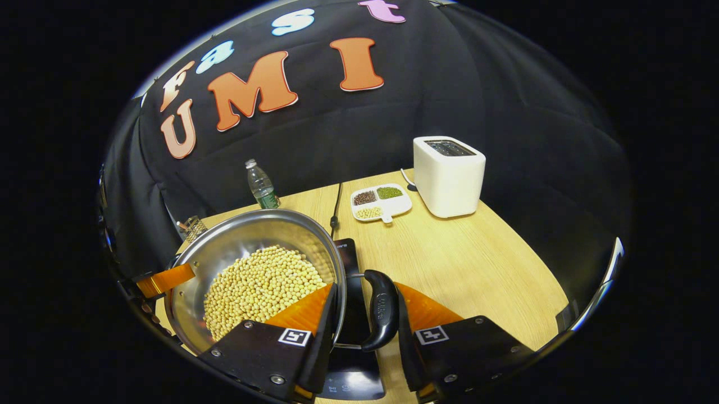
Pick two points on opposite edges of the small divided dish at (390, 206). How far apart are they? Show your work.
Actual size ~ 16.2 cm
Edge pixels: (351, 211), (410, 198)
Size in pixels = sqrt((410 - 351)**2 + (211 - 198)**2) = 60 px
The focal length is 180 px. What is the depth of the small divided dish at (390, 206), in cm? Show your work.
Depth = focal length * actual size / size in pixels = 180 * 16.2 / 60 = 48.6 cm
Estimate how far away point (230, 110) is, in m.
0.46
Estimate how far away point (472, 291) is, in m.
0.22
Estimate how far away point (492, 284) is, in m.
0.22
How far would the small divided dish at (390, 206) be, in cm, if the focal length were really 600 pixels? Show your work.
Depth = focal length * actual size / size in pixels = 600 * 16.2 / 60 = 162.0 cm
